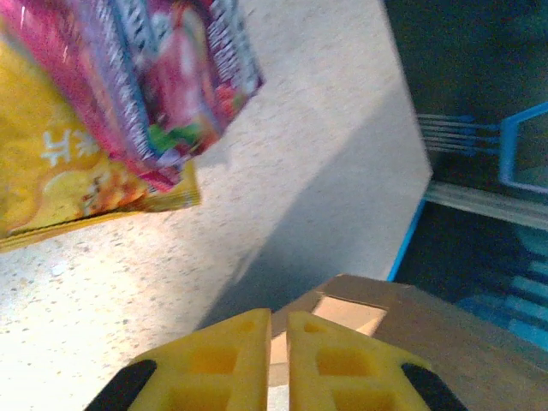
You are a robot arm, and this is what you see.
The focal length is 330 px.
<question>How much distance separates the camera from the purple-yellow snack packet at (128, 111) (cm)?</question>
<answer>16.2</answer>
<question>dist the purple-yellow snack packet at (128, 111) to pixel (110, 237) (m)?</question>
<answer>0.110</answer>
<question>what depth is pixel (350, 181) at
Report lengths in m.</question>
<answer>0.484</answer>
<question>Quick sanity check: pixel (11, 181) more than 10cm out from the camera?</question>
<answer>yes</answer>
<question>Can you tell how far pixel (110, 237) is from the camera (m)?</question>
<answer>0.235</answer>
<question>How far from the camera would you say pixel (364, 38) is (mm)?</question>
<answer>412</answer>
